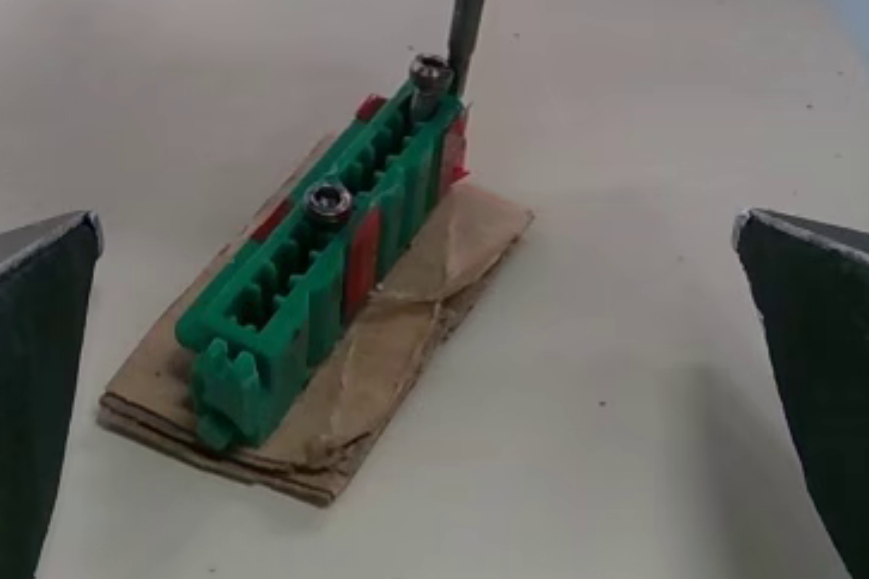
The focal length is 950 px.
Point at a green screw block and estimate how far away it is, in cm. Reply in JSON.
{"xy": [264, 324], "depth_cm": 9.7}
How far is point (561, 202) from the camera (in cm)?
12.8
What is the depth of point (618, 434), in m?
0.102
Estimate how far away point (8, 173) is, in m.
0.129
